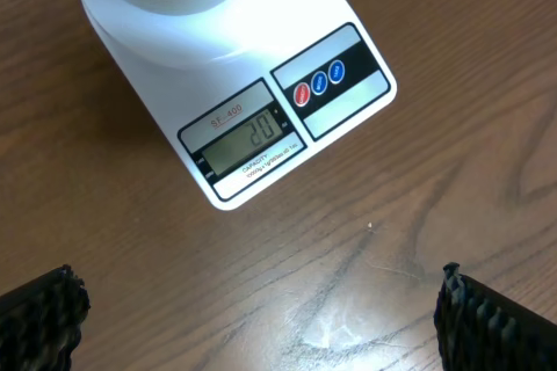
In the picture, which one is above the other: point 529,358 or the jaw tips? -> The jaw tips.
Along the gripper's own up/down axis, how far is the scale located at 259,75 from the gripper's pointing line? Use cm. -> 1.4 centimetres up.
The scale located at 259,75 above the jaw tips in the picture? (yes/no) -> Yes.
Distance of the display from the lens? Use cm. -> 24.8 centimetres.
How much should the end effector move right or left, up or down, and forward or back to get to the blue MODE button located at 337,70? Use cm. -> 4.9 centimetres to the right, 1.6 centimetres up, 18.6 centimetres forward.
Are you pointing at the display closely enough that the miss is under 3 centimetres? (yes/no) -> Yes.
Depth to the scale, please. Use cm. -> 24.8 centimetres.
